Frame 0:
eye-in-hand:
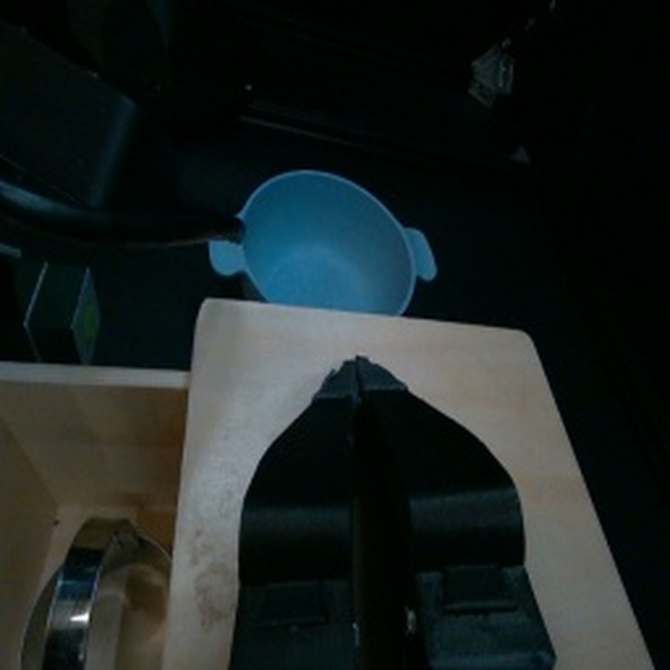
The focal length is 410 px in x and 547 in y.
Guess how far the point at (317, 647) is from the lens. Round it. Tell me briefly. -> About 6 centimeters.
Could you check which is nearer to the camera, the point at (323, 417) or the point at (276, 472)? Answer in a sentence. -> The point at (276, 472) is closer to the camera.
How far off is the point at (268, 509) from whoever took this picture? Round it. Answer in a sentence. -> It's roughly 7 centimeters from the lens.
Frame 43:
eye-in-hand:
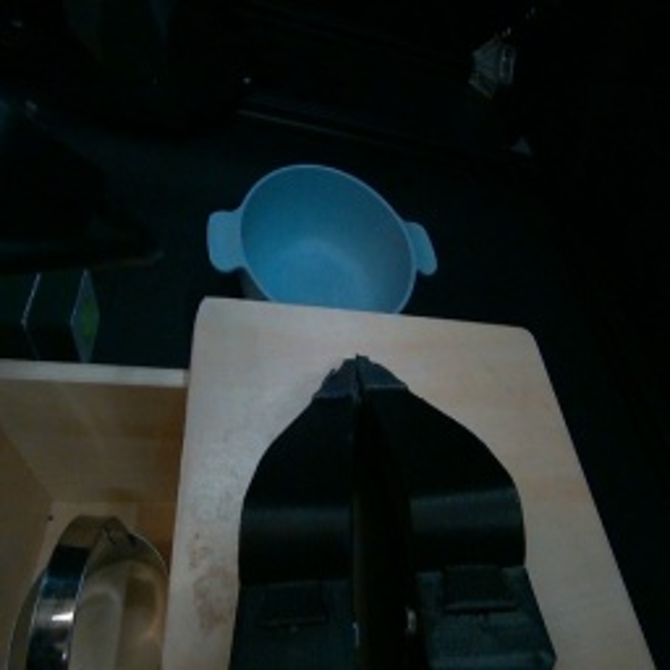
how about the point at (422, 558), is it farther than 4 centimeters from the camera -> yes
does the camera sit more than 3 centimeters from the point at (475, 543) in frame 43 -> yes
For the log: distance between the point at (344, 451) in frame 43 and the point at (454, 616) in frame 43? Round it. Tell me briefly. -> 3 centimeters or so.
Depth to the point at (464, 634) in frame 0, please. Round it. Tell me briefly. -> Somewhere near 6 centimeters.
